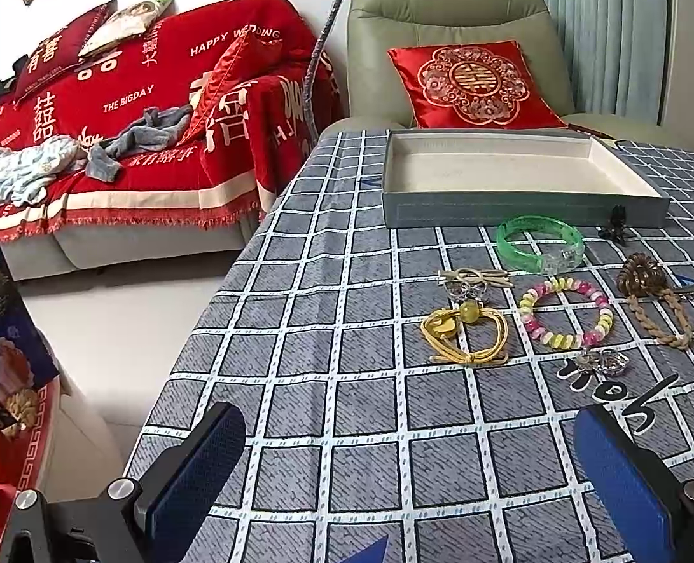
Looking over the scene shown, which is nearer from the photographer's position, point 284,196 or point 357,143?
point 284,196

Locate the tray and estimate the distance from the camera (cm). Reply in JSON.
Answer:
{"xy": [523, 209], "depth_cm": 31.3}

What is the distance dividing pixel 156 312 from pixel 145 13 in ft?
4.451

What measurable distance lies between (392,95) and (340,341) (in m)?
1.060

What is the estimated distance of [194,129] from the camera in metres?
1.083

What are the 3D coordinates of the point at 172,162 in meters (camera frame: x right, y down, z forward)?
(-0.516, -0.343, 1.029)

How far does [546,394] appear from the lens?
0.185m

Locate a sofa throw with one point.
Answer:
(161, 100)

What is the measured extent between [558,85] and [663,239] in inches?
42.81

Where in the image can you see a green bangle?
(539, 243)

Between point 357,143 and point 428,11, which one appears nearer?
point 357,143

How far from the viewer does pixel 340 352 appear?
0.784 feet

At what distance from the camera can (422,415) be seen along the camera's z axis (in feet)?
0.626

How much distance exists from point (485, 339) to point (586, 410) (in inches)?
5.47

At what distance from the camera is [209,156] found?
36.60 inches

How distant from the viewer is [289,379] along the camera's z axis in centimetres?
22.7

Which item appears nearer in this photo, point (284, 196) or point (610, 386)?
point (610, 386)

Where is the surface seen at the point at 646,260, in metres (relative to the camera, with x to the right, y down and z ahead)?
(0.237, -0.019, 0.246)

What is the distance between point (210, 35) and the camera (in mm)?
1330

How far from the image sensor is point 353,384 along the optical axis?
21.7cm
